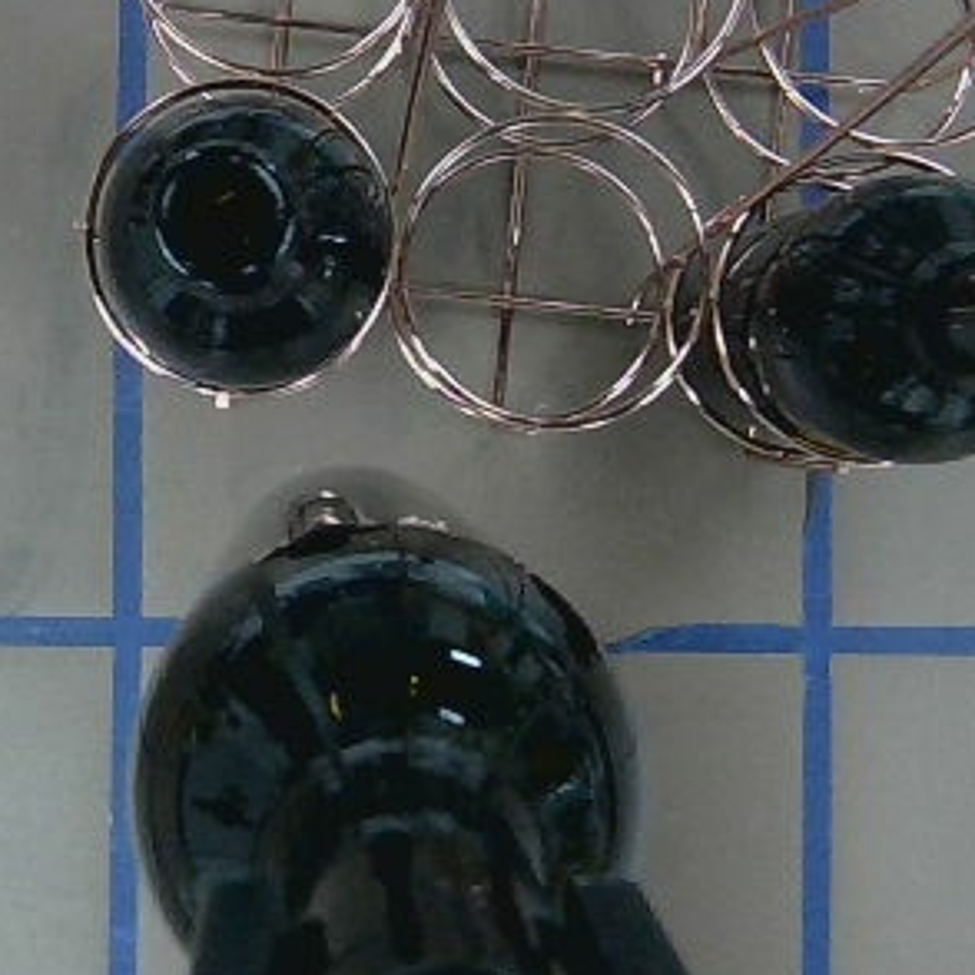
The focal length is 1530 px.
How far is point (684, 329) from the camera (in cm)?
46.6
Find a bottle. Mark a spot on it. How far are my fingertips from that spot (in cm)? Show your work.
Where the fingertips would meet: pixel (425, 974), depth ≈ 16.0 cm
Bottle: pixel (893, 323), depth ≈ 35.6 cm
Forward = object depth − fingertip depth = 35.6 − 16.0 = 19.6 cm
Right of the fingertips ≈ 12.2 cm
Down from the fingertips ≈ -7.7 cm
Distance = √(forward² + right² + down²) = √(19.6² + 12.2² + (-7.7)²) = 24.3 cm
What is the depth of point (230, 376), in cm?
37.4
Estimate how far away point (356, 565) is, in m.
0.223
